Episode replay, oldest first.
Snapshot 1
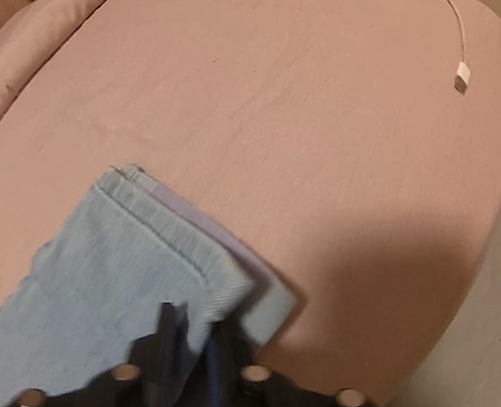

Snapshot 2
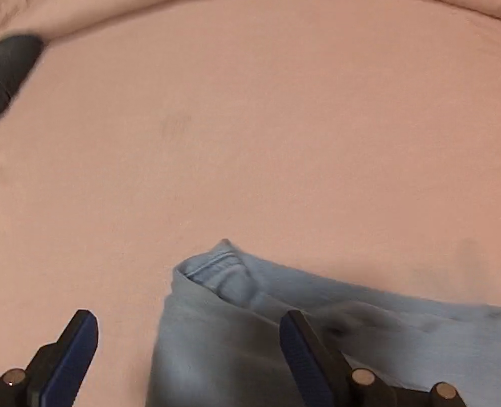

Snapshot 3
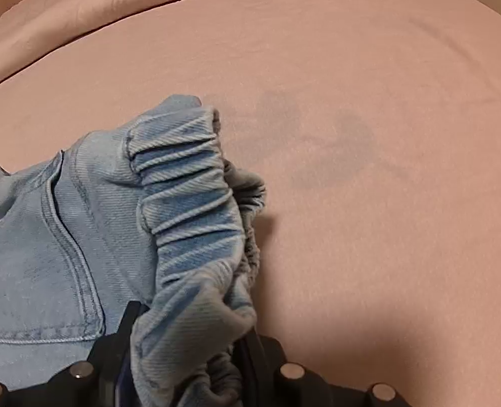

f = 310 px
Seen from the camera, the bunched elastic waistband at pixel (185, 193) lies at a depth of 10.0cm.
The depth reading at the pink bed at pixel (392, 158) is 16.6cm.
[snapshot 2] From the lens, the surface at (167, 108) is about 26.3cm away.
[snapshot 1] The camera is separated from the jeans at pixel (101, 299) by 15.0cm.
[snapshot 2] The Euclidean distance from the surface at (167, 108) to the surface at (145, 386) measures 22.3cm.
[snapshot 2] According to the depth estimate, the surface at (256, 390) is 13.6cm from the camera.
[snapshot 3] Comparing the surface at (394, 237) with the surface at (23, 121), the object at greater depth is the surface at (23, 121).
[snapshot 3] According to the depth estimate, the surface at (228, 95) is 22.8cm from the camera.
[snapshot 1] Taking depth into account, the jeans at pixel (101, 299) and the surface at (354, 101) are 17.5cm apart.
